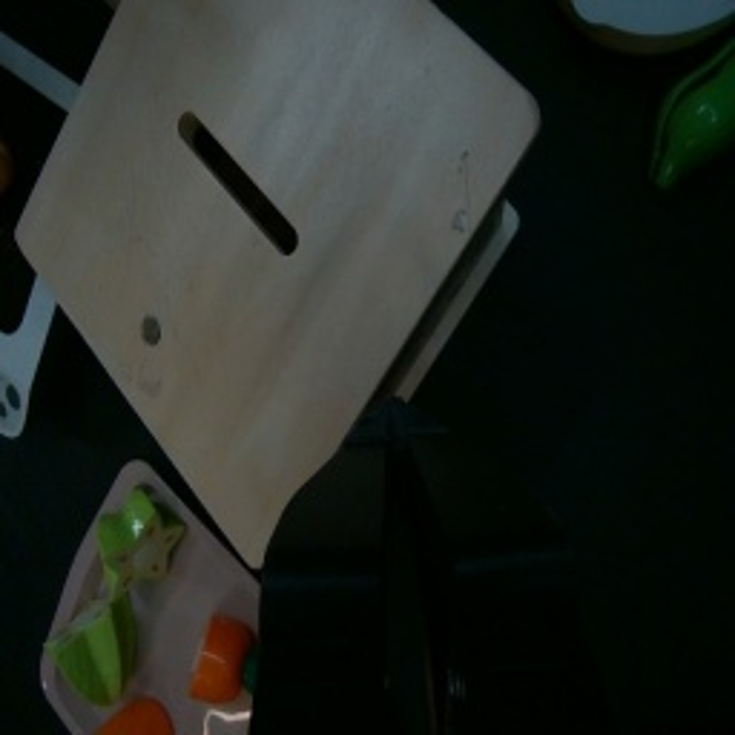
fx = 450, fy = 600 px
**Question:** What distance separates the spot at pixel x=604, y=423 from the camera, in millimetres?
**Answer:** 229 mm

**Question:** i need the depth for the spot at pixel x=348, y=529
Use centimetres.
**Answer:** 8.0 cm

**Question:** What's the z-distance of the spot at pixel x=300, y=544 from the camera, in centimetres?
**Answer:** 7.6 cm

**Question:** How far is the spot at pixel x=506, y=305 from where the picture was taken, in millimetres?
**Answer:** 241 mm

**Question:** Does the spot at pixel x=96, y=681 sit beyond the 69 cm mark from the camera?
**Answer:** nope

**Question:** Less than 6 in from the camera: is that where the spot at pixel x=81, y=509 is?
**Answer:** nope

